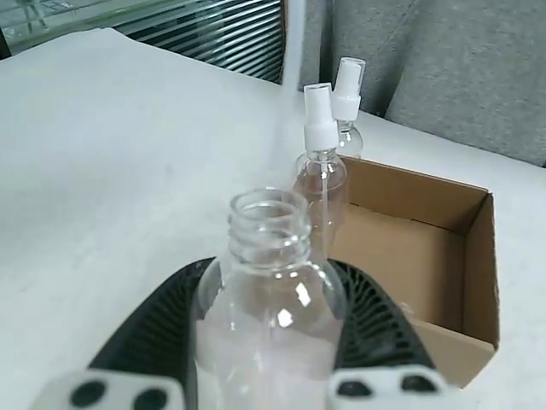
### closer one? point (133,184) / point (387,149)
It's point (133,184).

### closer one? point (430,58) / point (119,375)
It's point (119,375).

### closer one? point (72,84) / point (32,28)
It's point (72,84).

### I want to know how far point (290,168) is from point (32,28).
I get 22.5 inches.

### How far is point (430,58) away from point (72,84)?
approx 18.7 inches

### What's the z-distance of point (290,168) from the camera?
It's roughly 17.0 inches from the lens.

### how far away is point (387,149) from point (119,375)
Just about 17.2 inches.

